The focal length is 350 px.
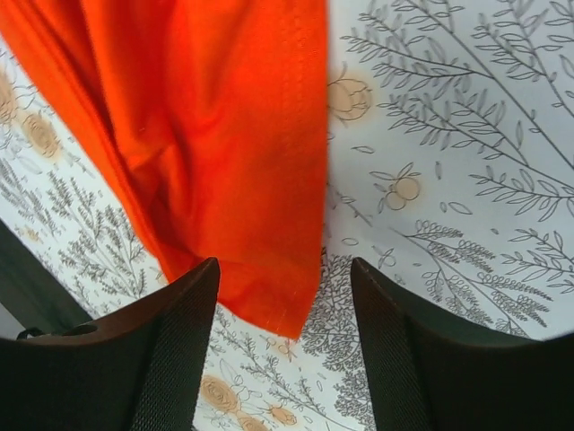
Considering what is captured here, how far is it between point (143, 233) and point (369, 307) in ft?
0.360

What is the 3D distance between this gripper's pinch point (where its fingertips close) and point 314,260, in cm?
2.7

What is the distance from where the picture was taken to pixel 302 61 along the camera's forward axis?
0.135 m

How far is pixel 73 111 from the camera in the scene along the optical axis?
6.20 inches

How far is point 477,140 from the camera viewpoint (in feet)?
0.420

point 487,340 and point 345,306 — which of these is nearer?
point 487,340

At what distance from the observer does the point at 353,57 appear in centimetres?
13.2

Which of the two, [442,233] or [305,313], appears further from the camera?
[305,313]

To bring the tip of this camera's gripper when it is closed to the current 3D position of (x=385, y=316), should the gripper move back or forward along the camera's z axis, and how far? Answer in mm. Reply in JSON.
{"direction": "back", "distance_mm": 51}

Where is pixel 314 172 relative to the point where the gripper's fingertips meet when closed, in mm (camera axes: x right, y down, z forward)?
(13, -40, 6)

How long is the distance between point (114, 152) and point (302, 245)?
0.095m

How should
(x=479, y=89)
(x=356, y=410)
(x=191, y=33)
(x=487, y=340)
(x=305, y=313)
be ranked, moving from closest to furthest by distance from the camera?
(x=487, y=340), (x=479, y=89), (x=191, y=33), (x=305, y=313), (x=356, y=410)

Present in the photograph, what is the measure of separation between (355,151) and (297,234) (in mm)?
48

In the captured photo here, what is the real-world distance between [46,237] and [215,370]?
167 millimetres

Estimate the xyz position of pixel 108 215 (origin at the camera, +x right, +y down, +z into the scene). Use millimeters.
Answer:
(-117, -3, 229)

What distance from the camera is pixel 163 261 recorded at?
17.1 centimetres

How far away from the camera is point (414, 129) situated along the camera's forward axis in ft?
0.443

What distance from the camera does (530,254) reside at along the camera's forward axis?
13.8 centimetres

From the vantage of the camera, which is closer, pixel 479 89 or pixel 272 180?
pixel 479 89

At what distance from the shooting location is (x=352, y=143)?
0.147 m

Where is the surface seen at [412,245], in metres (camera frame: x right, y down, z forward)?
(0.055, 0.012, 0.156)

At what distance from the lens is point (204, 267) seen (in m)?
0.131

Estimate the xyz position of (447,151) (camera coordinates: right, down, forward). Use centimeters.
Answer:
(6.1, -2.6, 13.4)

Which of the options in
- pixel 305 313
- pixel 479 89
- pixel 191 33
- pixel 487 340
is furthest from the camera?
pixel 305 313

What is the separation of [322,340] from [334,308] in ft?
0.089

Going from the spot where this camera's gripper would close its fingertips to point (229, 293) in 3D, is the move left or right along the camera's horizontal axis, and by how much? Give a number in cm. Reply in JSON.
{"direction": "left", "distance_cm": 3.2}
